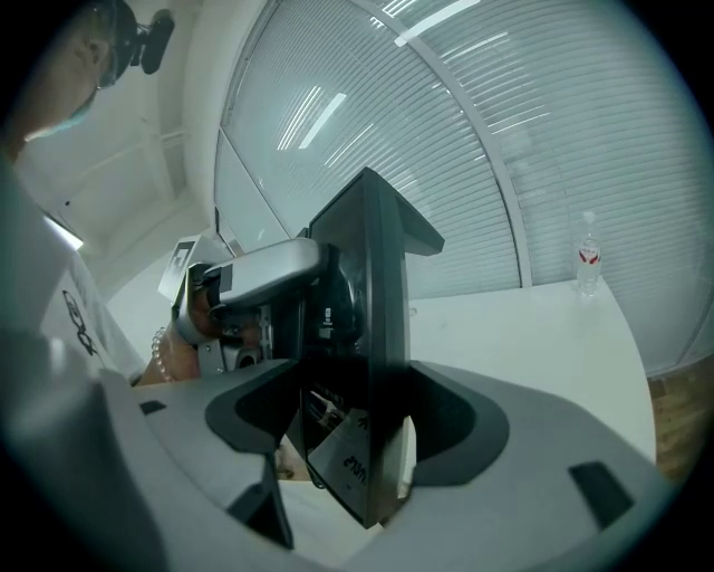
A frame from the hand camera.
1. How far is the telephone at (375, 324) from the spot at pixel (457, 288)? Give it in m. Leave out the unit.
0.692
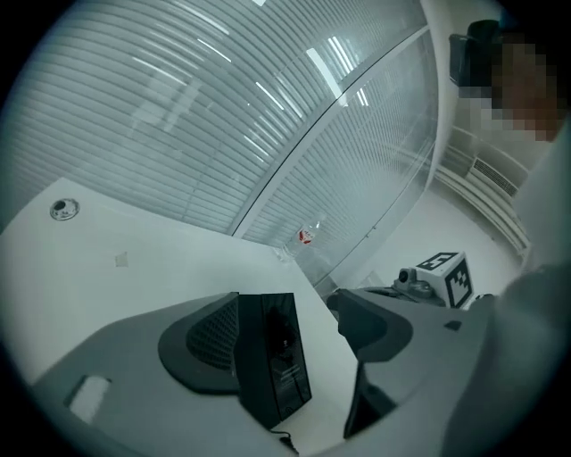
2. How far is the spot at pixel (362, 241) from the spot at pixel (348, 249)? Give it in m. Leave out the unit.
0.207
